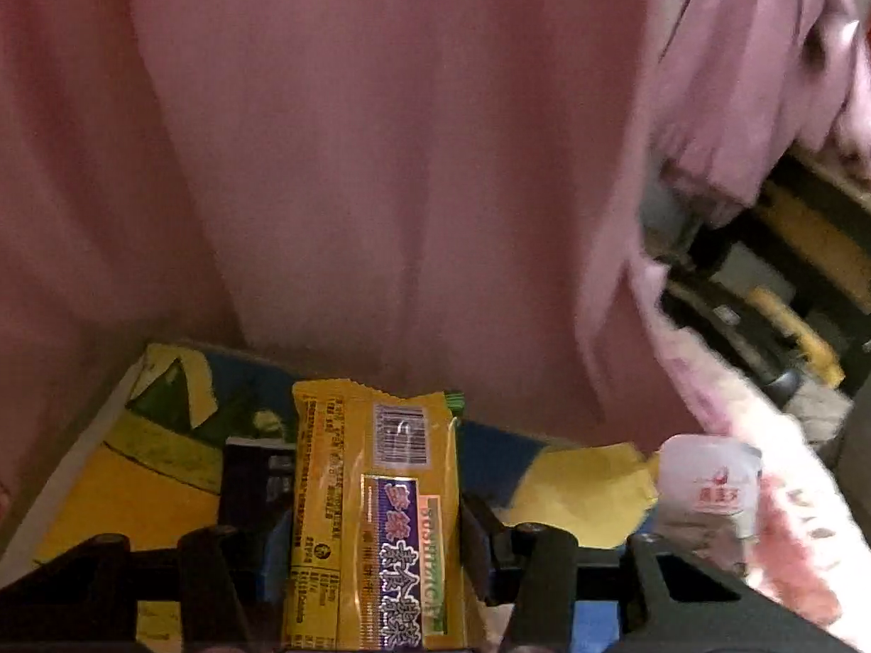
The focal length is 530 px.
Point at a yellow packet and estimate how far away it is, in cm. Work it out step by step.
Pixel: (375, 557)
Endpoints: (295, 513), (457, 517)
Span in pixels = √((457 − 295)² + (517 − 513)²) = 162 px
Real span ≈ 4.1 cm
Distance = focal length × real span / span in pixels = 530 × 4.1 / 162 = 13.4 cm
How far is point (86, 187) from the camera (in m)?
0.250
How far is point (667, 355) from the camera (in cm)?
33.0
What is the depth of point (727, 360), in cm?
44.4
